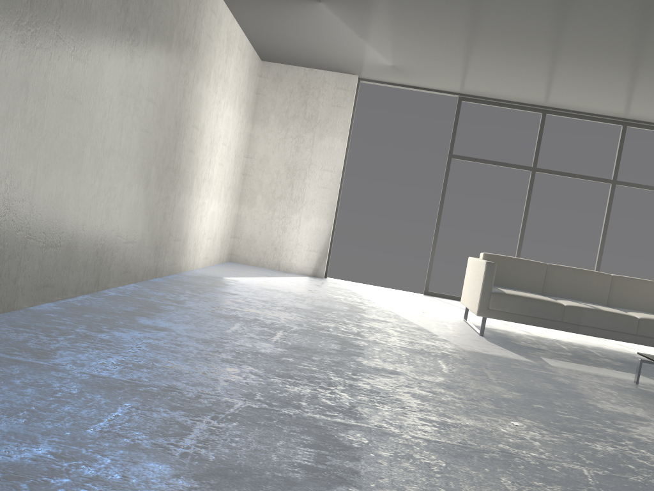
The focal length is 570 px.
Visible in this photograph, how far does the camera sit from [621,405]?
295 centimetres

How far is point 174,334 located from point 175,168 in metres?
2.14

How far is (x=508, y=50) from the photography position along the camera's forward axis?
5162 millimetres

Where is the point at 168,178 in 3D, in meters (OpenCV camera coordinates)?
(-1.26, -0.53, 4.52)

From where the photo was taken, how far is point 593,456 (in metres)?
2.07

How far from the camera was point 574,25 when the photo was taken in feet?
14.4

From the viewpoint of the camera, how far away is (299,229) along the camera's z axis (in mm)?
6966

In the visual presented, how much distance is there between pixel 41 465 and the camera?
134cm

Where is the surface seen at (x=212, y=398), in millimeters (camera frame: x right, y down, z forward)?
(-406, 541, 2004)

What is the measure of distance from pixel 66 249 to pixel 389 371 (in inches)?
74.5

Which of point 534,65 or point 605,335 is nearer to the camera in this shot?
point 605,335

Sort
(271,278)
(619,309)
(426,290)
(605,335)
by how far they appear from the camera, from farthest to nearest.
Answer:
(426,290), (271,278), (619,309), (605,335)

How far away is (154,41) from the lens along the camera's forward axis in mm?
3819

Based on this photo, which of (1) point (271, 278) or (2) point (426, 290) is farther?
(2) point (426, 290)

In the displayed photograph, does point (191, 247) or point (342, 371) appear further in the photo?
point (191, 247)

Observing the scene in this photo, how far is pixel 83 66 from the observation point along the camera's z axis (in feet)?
9.87

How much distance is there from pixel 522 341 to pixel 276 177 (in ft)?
11.9

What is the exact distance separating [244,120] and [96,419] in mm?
5351

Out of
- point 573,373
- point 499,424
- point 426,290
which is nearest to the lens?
point 499,424

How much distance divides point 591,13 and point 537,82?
1.85 meters

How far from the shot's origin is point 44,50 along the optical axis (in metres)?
2.65

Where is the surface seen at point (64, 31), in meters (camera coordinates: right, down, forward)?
(-1.29, -1.05, 2.78)

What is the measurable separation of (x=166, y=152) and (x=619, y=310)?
384 cm
